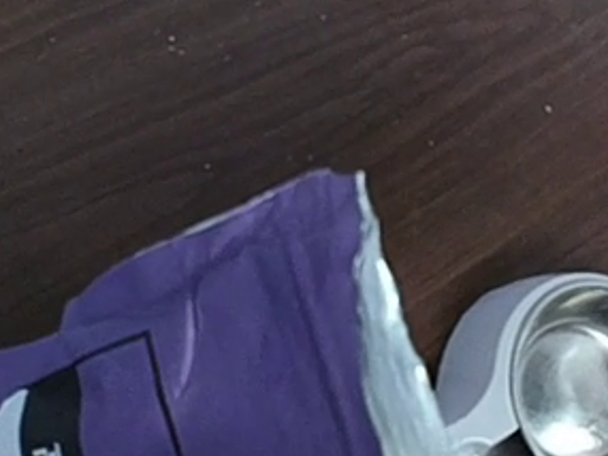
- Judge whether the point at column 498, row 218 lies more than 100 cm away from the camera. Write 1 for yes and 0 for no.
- 0
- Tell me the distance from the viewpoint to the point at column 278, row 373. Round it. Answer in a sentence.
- The point at column 278, row 373 sits 12 cm from the camera.
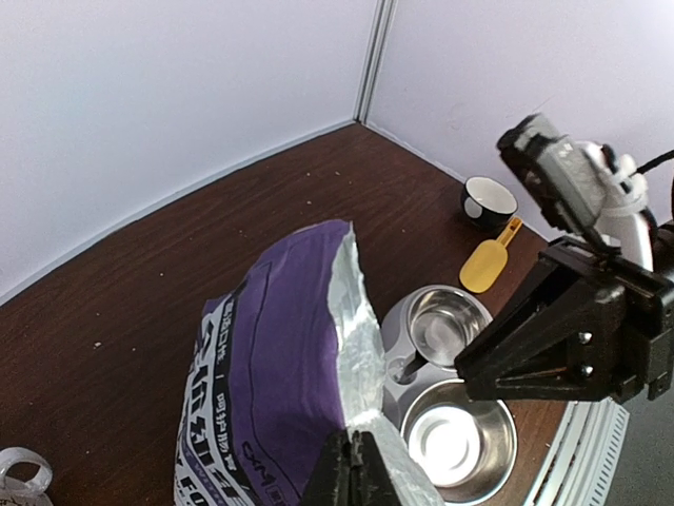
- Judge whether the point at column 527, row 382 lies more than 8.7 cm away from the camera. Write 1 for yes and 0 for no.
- 1
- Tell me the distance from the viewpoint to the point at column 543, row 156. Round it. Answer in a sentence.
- The point at column 543, row 156 sits 12 cm from the camera.
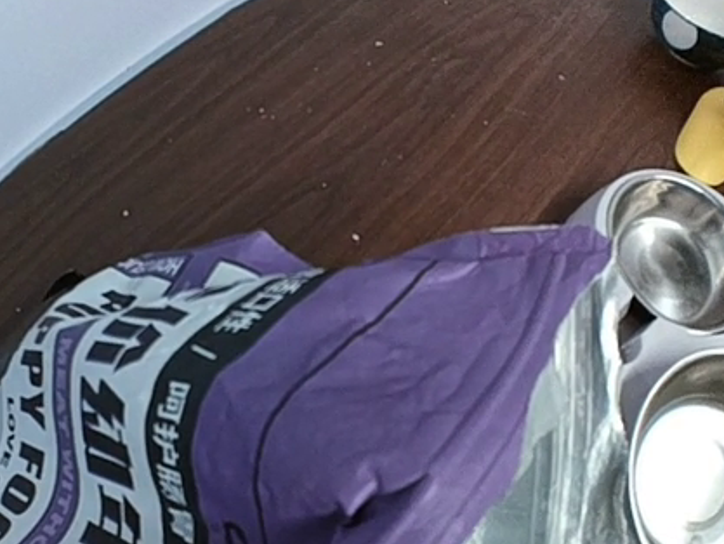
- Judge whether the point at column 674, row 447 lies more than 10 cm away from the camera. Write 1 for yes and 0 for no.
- 1
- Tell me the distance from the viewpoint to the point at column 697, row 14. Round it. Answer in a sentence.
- The point at column 697, row 14 sits 51 cm from the camera.
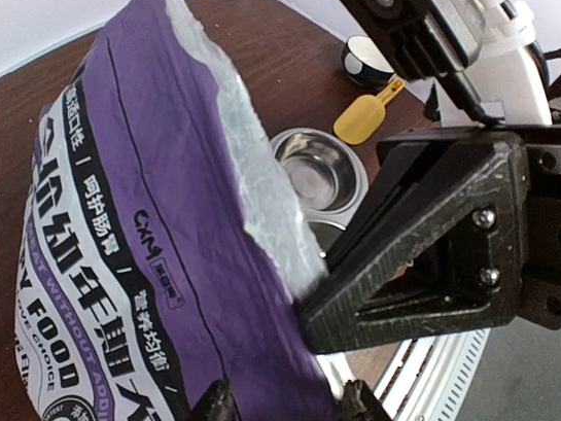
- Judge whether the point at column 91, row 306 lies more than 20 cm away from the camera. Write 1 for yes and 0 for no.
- 0
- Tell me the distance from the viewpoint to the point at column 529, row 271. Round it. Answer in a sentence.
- The point at column 529, row 271 sits 10 cm from the camera.
